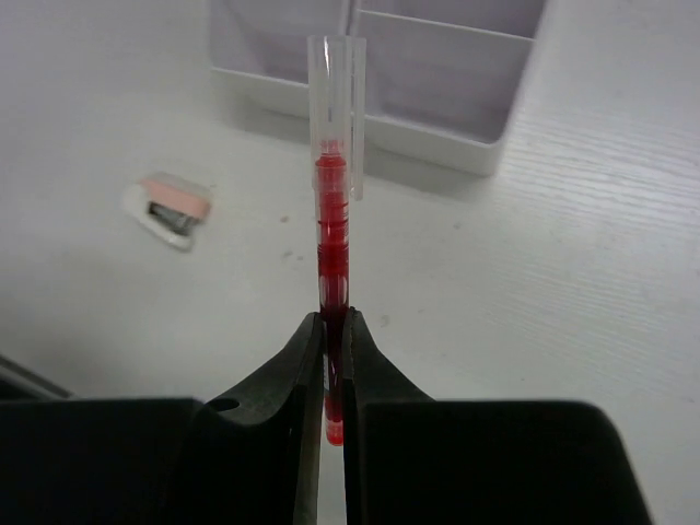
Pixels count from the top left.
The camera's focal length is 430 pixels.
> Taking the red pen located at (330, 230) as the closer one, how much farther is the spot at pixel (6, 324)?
The spot at pixel (6, 324) is farther by 28.3 cm.
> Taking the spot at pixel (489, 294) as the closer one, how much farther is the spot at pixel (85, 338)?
The spot at pixel (85, 338) is farther by 9.2 cm.
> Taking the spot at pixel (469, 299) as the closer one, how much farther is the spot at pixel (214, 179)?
The spot at pixel (214, 179) is farther by 5.9 cm.
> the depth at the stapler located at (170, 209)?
33.7 cm or so.
